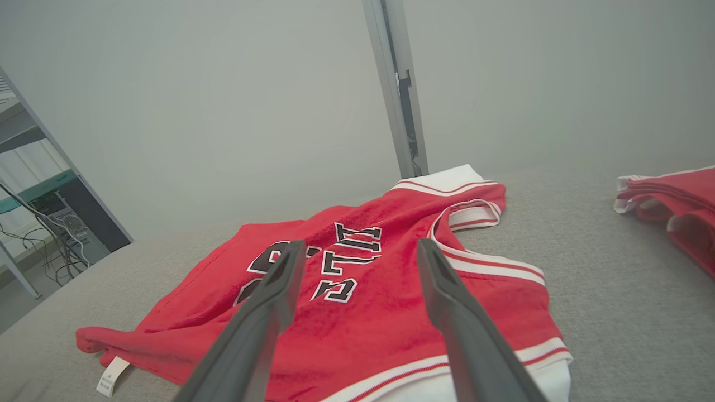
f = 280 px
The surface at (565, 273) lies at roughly 0.21 m from the camera.
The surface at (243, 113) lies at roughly 0.68 m from the camera.
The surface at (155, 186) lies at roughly 0.82 m from the camera.
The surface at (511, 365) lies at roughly 0.06 m from the camera.
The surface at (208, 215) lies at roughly 0.84 m from the camera.
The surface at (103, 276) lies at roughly 0.45 m from the camera.
